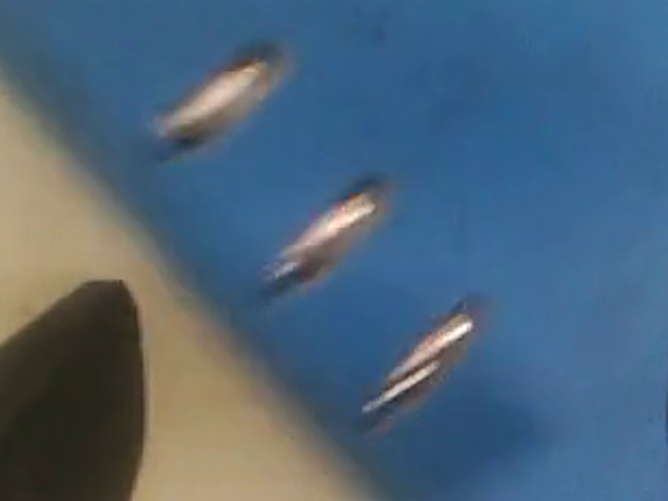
**Question:** how far is the spot at pixel (213, 382) from the spot at pixel (306, 343) in real life
**Answer:** 1.3 cm

**Question:** Distance, the spot at pixel (250, 354) to the spot at pixel (68, 126)?
**Answer:** 3.6 cm

**Question:** what depth is the spot at pixel (213, 382) at
**Answer:** 13.9 cm

**Question:** How far off is the spot at pixel (18, 79) from the spot at pixel (183, 356)?
**Answer:** 3.9 cm

**Question:** How much distance separates the camera from the spot at pixel (18, 79)?
**Answer:** 12.9 cm

**Question:** Does the spot at pixel (250, 354) lie beyond 30 cm of the camera?
**Answer:** No

**Question:** Is distance camera to the spot at pixel (306, 343) smaller than 7.6 cm?
**Answer:** No

**Question:** How far is the spot at pixel (68, 126) from where the picture was taken?
**Answer:** 13.1 cm

